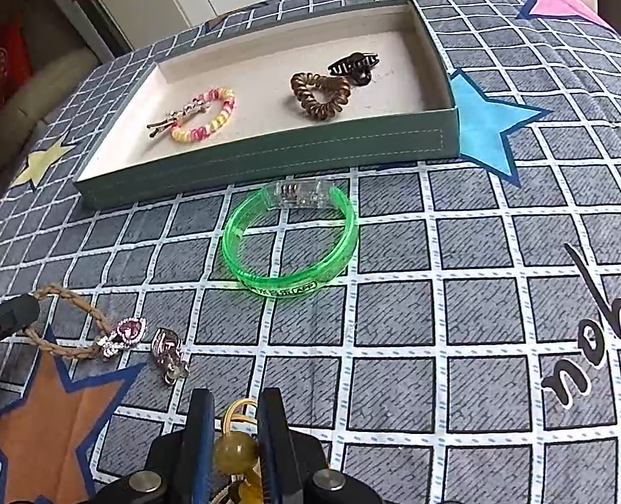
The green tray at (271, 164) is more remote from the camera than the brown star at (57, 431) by 2.8 inches.
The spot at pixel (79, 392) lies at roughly 8.1 inches from the camera.
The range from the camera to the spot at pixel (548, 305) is 6.7 inches.
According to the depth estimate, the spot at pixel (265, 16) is 19.4 inches from the camera.
